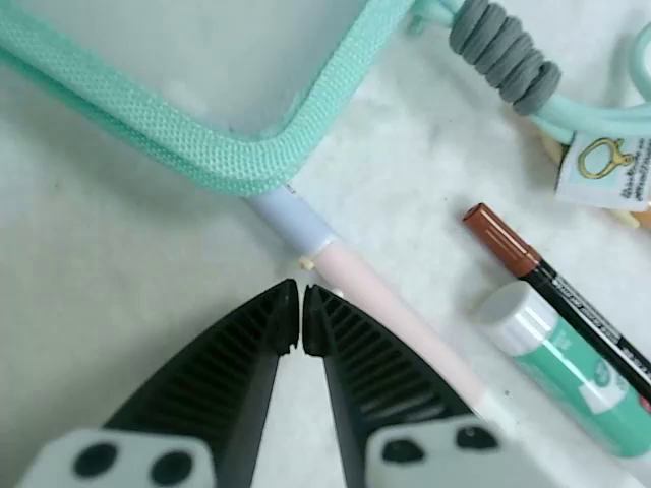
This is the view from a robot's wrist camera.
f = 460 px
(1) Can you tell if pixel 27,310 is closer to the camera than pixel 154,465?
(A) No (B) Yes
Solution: A
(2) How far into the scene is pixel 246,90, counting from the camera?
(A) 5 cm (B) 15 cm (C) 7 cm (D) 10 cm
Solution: B
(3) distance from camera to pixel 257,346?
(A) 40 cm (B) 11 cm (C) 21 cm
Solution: B
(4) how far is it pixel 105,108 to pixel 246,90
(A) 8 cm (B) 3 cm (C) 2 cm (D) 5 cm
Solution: D
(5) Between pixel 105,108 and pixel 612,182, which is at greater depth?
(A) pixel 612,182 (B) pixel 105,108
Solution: A
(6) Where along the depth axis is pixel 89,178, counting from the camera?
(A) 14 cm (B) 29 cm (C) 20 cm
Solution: A
